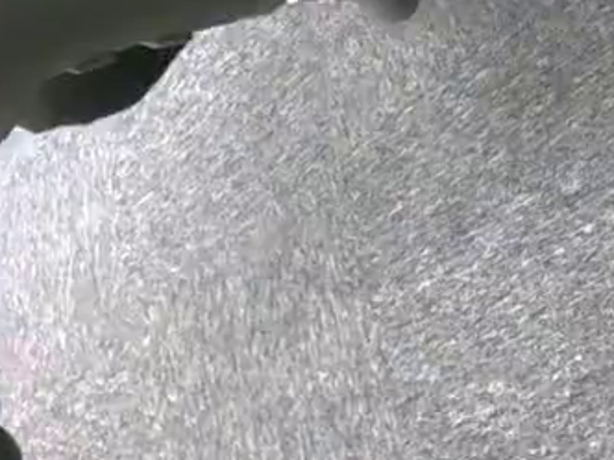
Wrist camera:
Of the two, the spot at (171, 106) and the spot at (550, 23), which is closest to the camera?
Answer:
The nearer one is the spot at (550, 23).
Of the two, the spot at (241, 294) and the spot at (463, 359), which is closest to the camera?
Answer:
The nearer one is the spot at (463, 359).
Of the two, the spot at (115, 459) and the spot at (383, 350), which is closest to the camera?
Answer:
The nearer one is the spot at (383, 350).
